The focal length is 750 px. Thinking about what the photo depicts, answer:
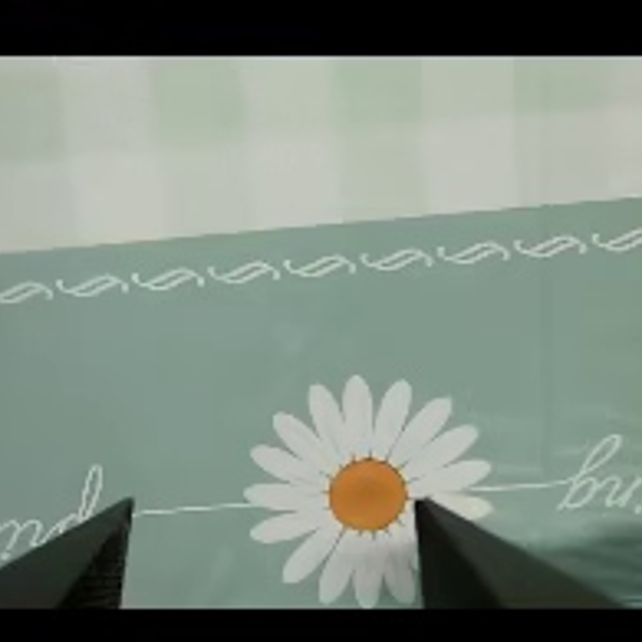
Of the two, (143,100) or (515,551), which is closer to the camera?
(515,551)

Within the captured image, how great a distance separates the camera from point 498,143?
1.231 feet

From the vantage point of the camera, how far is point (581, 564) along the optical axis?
403 millimetres

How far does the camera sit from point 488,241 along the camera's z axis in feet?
1.250

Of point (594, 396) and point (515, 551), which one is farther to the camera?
point (594, 396)

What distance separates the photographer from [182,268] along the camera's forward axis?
0.371 metres

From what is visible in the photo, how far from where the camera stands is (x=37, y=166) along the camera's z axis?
0.361 m

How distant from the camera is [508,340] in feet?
1.272

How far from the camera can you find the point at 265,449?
38.4 cm

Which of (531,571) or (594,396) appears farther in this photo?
(594,396)

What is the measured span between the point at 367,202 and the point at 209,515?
7.02 inches

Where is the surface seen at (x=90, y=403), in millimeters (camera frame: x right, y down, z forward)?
(-117, 42, 375)

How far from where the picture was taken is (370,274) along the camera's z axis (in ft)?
1.242

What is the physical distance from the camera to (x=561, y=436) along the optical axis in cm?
39.6

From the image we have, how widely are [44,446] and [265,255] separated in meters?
0.149

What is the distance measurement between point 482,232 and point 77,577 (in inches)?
11.14

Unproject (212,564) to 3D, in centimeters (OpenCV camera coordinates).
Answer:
(-5.7, 12.9, 38.8)

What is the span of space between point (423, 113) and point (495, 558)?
0.858 feet

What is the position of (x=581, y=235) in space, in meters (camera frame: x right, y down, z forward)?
(0.127, -0.041, 0.384)

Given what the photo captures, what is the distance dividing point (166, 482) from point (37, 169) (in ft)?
0.550

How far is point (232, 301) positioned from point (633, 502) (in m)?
0.234
